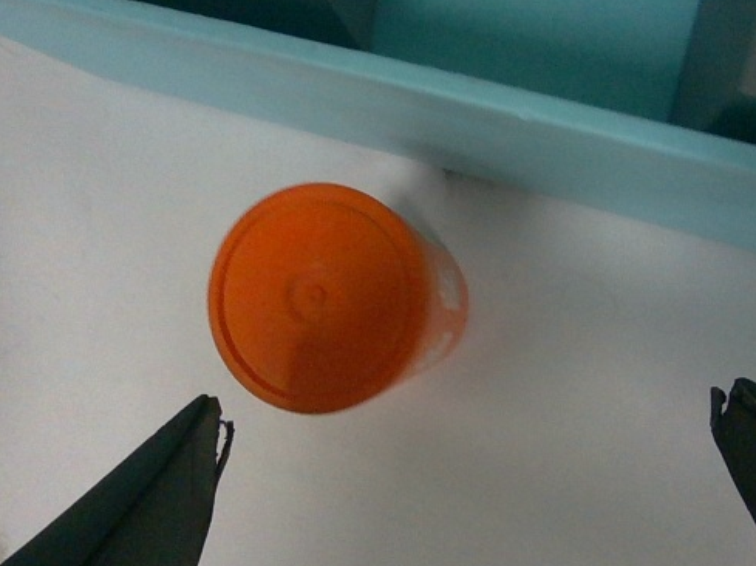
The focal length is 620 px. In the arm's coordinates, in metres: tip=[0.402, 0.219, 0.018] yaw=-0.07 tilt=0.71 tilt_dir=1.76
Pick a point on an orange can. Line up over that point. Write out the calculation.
Orange can: at (334, 302)
Spot straight below the gripper: (484, 381)
Offset right in the image: about -0.023 m
Offset up in the image: about 0.017 m
Image right, in the arm's axes = (cos(yaw), sin(yaw)) = (cos(-0.07), sin(-0.07)) = (0.998, -0.070)
Image up, in the arm's axes = (-sin(yaw), cos(yaw)) = (0.070, 0.998)
Move = offset right * image right + offset up * image up = -0.023 * (0.998, -0.070) + 0.017 * (0.070, 0.998) = (-0.022, 0.019) m
New position = tip + move = (0.402, 0.219) + (-0.022, 0.019) = (0.380, 0.238) m
Length of the move = sqrt((-0.022)^2 + 0.019^2) = 0.029 m
Lined up before the move (within 0.02 m)? 0.029 >= 0.02, so no
